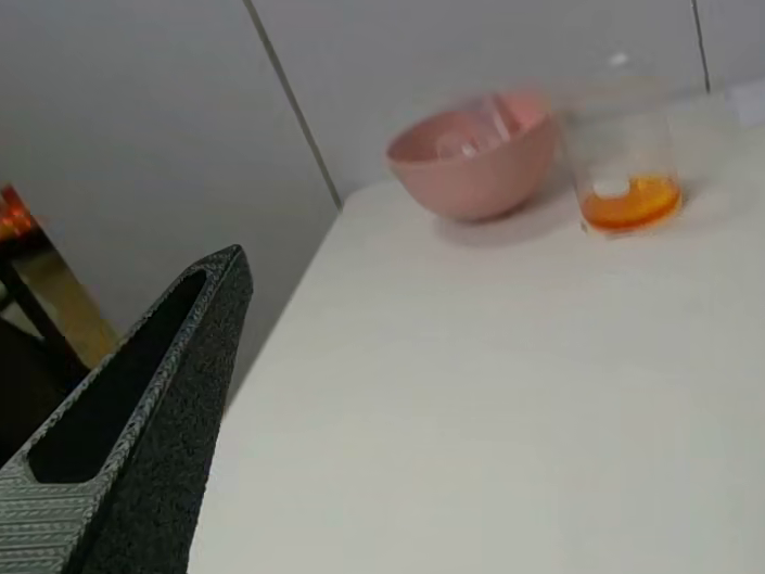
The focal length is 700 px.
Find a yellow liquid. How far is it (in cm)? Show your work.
Position in the image: (652, 196)
Opposite edges: (585, 219), (679, 188)
Size in pixels = √((679 − 585)² + (219 − 188)²) = 99 px
Actual size ≈ 6.9 cm
Depth = focal length × actual size ÷ size in pixels = 700 × 6.9 ÷ 99 = 48.8 cm
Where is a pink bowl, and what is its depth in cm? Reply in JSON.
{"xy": [469, 188], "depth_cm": 54.5}
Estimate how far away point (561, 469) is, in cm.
33.4
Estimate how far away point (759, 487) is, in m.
0.289
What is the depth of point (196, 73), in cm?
72.1
